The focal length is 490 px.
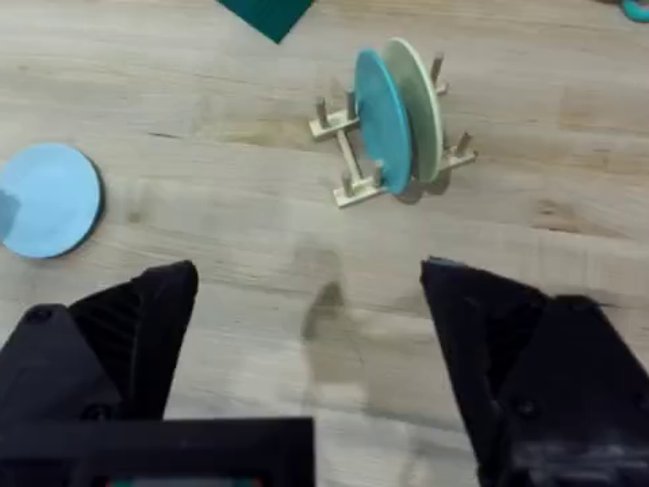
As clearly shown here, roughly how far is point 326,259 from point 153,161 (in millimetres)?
195

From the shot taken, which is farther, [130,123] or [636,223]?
[130,123]

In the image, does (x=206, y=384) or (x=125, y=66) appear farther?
(x=125, y=66)

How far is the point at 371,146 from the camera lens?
16.95 inches

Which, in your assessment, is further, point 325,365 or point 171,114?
point 171,114

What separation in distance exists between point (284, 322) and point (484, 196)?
0.21 m

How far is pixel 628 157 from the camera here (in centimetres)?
43.7

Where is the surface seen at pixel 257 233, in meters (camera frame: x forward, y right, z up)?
(0.457, -0.062, 0.010)

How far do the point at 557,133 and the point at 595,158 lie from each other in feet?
0.13

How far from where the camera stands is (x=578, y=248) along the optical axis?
1.411ft

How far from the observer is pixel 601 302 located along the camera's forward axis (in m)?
0.42

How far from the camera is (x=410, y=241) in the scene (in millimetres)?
443

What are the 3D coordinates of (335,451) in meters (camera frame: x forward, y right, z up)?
(0.424, 0.009, -0.177)

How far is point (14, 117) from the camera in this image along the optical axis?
19.59 inches

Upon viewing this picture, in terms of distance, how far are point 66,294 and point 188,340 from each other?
0.13 metres

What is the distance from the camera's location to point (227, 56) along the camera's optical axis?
0.48 metres

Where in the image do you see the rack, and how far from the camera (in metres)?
[348, 158], 0.446 metres

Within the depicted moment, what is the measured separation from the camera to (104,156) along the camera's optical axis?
48.2cm
